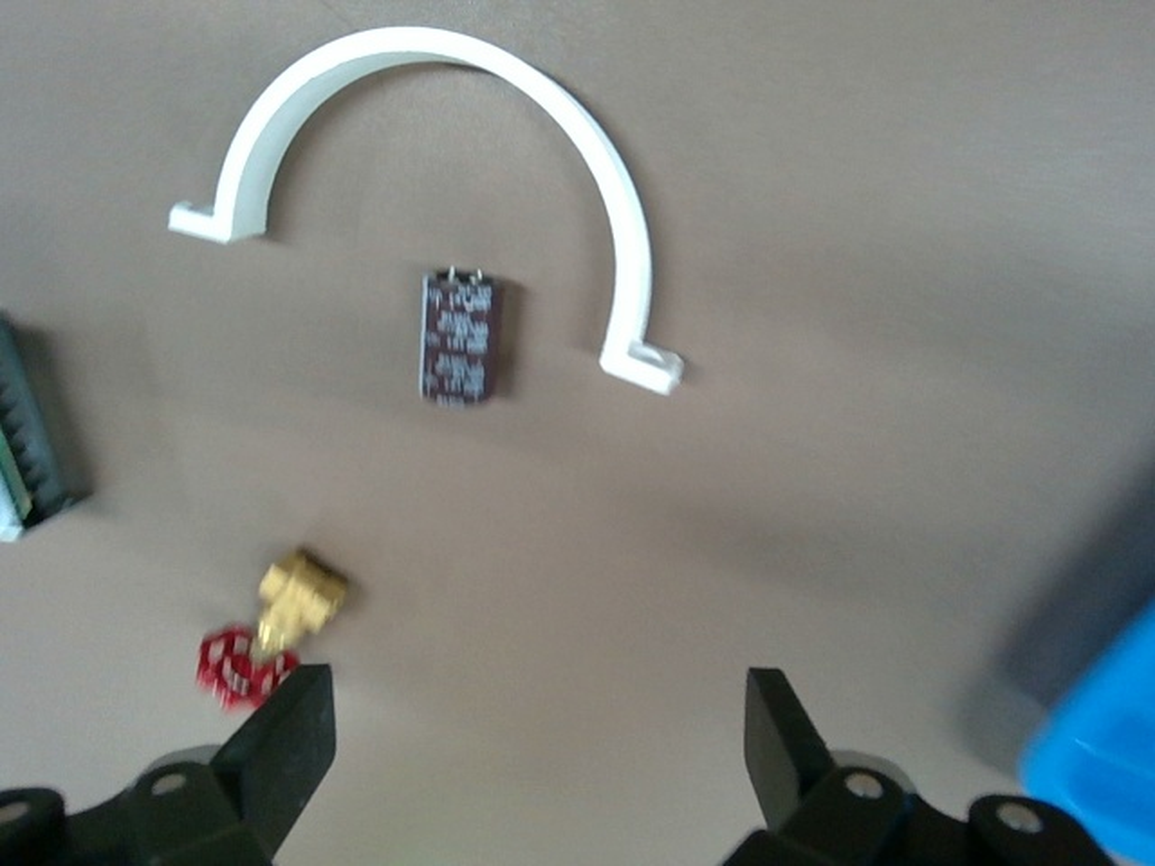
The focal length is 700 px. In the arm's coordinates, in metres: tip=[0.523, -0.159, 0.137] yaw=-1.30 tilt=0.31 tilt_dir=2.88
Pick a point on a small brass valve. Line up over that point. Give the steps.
Small brass valve: at (298, 596)
Going straight down, the gripper lands at: (612, 470)
Gap right in the image ≈ -0.145 m
Gap up in the image ≈ -0.063 m
Image right, in the arm's axes = (cos(yaw), sin(yaw)) = (cos(-1.30), sin(-1.30)) = (0.267, -0.964)
Image up, in the arm's axes = (-sin(yaw), cos(yaw)) = (0.964, 0.267)
Move = gap right · image right + gap up · image up = -0.145 · (0.267, -0.964) + (-0.063) · (0.964, 0.267) = (-0.099, 0.123) m
Goal = tip + move = (0.523, -0.159) + (-0.099, 0.123) = (0.424, -0.036) m
Length of the move = √((-0.099)² + 0.123²) = 0.158 m
Lined up before the move (within 0.02 m)? 0.158 ≥ 0.02, so no
